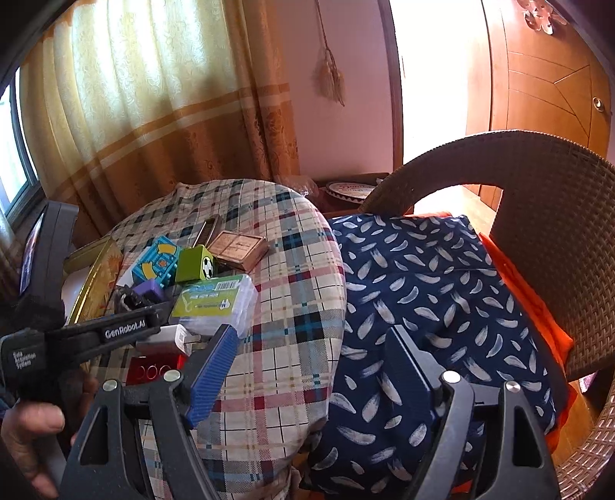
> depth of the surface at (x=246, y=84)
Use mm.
487 mm
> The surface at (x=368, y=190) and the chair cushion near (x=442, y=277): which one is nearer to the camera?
the chair cushion near (x=442, y=277)
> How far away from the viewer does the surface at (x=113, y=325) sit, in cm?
10.0 cm
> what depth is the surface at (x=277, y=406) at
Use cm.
13.4 cm
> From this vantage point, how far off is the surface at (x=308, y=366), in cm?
15.3 cm
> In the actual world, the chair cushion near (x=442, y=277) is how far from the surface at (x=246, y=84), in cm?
65.0 cm
